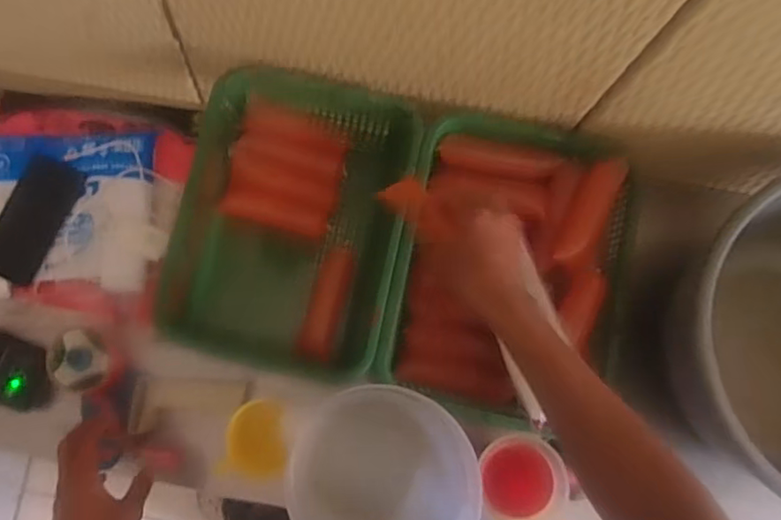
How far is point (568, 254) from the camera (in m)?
0.663
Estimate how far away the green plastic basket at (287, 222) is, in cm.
72.4
